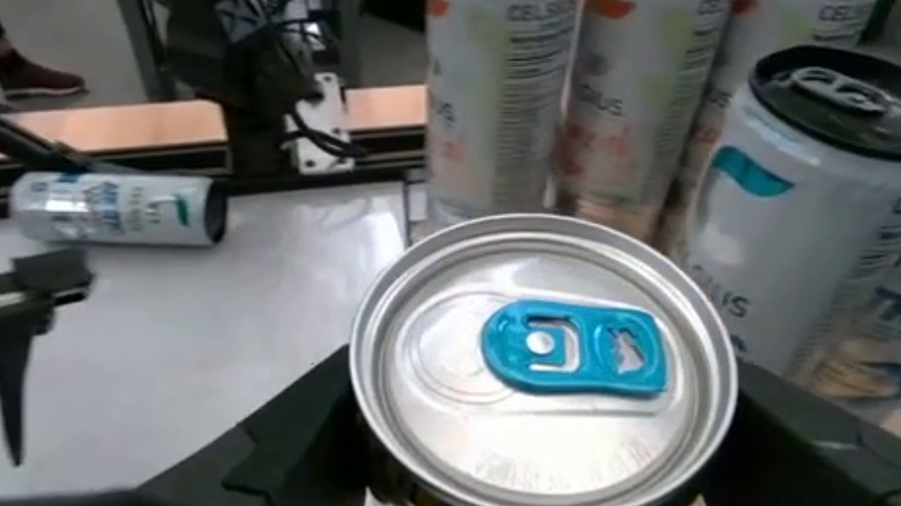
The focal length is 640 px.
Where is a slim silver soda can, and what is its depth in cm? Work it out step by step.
Position in the image: (831, 173)
Edges: (720, 140), (893, 255)
Apparent span = sqrt((893 - 720)^2 + (255 - 140)^2) = 208 px
Real span ≈ 5.3 cm
Depth = focal length * real span / apparent span = 640 * 5.3 / 208 = 16.3 cm
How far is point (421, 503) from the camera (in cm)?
8.0
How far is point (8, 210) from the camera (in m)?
0.564
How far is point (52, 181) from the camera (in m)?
0.515
